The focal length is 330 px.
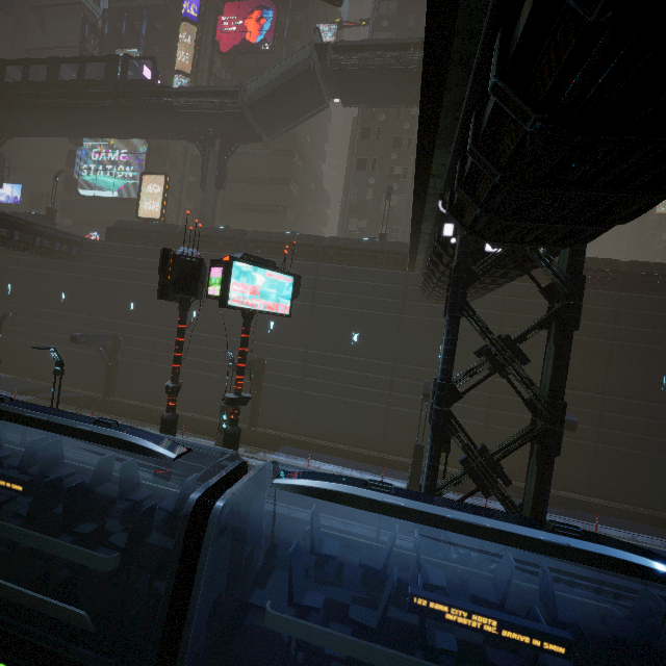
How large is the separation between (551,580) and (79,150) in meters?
54.9

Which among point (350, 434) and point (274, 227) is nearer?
point (350, 434)

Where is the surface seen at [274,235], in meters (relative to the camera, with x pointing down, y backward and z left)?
(-7.10, -24.30, 4.29)

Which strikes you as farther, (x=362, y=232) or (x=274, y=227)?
(x=274, y=227)

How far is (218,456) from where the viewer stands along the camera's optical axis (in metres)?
17.9

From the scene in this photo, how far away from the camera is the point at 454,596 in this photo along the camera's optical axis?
19.5 ft

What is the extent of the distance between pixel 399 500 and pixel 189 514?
3.30 metres

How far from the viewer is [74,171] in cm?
3991

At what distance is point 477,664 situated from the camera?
15.5ft

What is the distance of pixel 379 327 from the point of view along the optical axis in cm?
2206

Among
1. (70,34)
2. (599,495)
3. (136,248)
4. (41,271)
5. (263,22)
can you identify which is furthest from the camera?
(70,34)

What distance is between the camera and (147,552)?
20.4ft

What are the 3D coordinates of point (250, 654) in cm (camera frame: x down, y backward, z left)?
(608, -630, 157)

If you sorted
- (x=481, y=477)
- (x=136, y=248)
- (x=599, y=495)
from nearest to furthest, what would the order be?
1. (x=481, y=477)
2. (x=599, y=495)
3. (x=136, y=248)

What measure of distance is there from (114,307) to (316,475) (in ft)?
88.5

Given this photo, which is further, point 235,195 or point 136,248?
point 235,195

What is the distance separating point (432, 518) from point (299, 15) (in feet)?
160

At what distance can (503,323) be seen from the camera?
2036 cm

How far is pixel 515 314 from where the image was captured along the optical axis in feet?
66.2

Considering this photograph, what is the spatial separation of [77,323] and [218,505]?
28.8 meters

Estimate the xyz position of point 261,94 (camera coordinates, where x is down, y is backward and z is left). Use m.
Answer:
(-17.90, -24.95, 5.34)

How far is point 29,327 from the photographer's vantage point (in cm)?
2788

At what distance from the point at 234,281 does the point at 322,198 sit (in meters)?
40.6
